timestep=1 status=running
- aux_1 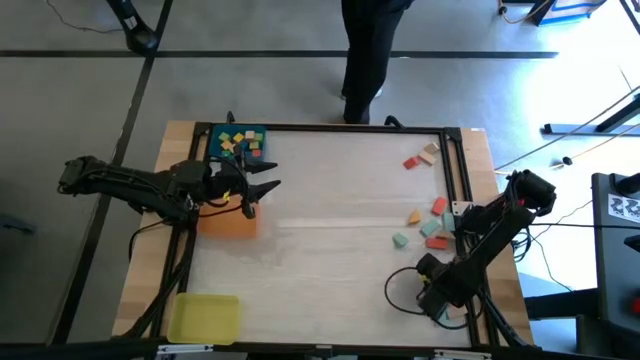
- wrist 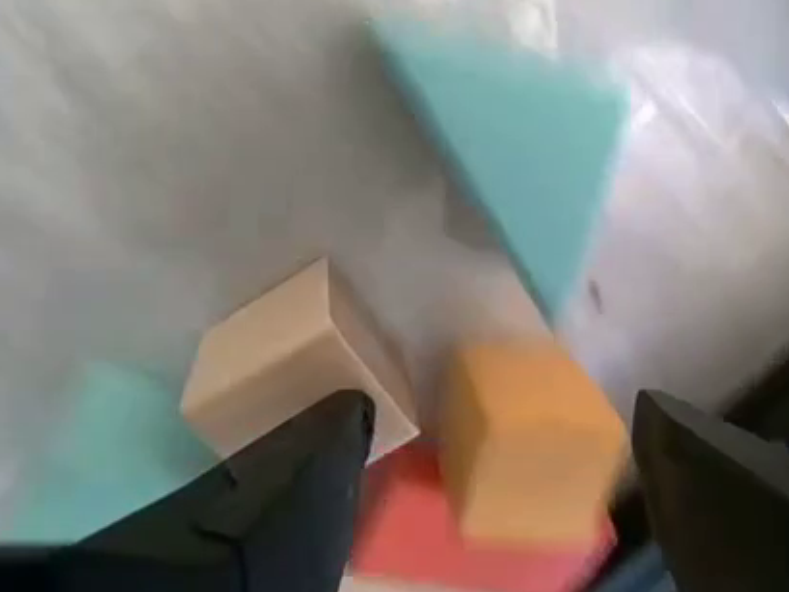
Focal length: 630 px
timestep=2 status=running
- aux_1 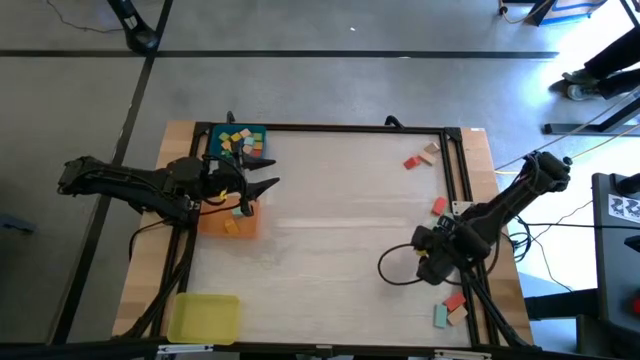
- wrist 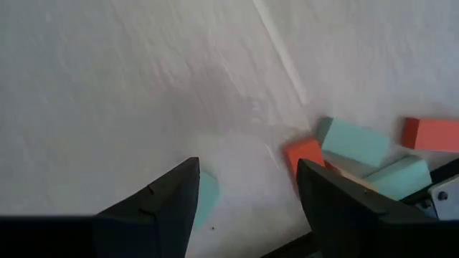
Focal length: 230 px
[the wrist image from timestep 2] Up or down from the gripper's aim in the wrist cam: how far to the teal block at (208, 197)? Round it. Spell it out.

Three inches down

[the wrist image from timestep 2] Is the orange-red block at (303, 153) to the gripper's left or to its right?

Right

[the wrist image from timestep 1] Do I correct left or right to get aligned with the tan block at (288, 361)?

Left

